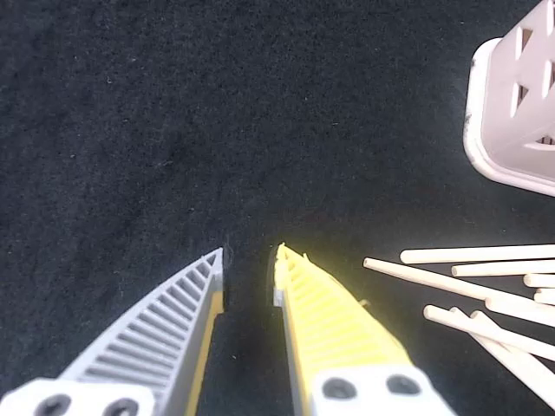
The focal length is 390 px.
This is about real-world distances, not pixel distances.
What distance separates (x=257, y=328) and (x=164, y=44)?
0.125 metres

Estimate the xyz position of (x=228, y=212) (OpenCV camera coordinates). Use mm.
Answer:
(-16, 4, 158)

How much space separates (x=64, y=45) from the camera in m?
0.167

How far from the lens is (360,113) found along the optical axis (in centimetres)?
17.4

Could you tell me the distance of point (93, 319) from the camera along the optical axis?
143 mm

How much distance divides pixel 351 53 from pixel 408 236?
0.283 feet

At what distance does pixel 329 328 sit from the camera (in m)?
0.096

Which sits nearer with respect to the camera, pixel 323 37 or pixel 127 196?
pixel 127 196

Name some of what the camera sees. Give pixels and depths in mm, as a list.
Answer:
- basket (512,130): 148 mm

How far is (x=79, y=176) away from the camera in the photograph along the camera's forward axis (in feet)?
0.506

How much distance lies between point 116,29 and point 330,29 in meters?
0.095

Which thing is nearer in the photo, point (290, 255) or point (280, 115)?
point (290, 255)

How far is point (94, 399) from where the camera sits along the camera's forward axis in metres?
0.063

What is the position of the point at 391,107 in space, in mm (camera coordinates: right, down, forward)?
(55, -43, 176)

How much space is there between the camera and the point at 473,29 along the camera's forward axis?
0.625 ft

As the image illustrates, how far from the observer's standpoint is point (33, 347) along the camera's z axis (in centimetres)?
13.9

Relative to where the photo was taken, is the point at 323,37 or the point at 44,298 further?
the point at 323,37

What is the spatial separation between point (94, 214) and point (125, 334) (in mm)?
78
